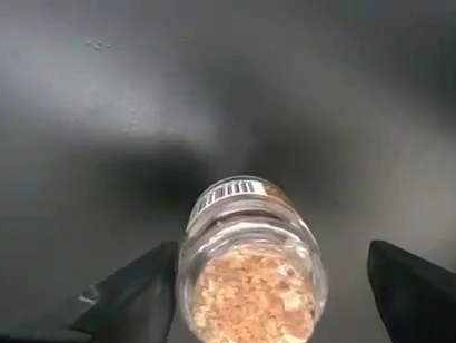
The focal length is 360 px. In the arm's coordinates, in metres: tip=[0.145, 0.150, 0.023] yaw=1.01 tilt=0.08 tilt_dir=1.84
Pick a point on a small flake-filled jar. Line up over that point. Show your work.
Small flake-filled jar: at (250, 286)
Spot straight below the gripper: (285, 258)
Error right in the picture ≈ -0.011 m
Error up in the picture ≈ 0.007 m (measured in the arm's xy plane; from this camera angle, the point appears below the landing spot)
Picture right, in the arm's axes = (cos(yaw), sin(yaw)) = (cos(1.01), sin(1.01)) = (0.532, 0.847)
Picture up, in the arm's axes = (-sin(yaw), cos(yaw)) = (-0.847, 0.532)
Move = error right × picture right + error up × picture up = -0.011 × (0.532, 0.847) + 0.007 × (-0.847, 0.532) = (-0.012, -0.006) m
New position = tip + move = (0.145, 0.150) + (-0.012, -0.006) = (0.133, 0.144) m
Length of the move = √((-0.012)² + (-0.006)²) = 0.013 m
Lined up before the move (within 0.02 m)? 0.013 < 0.02, so yes
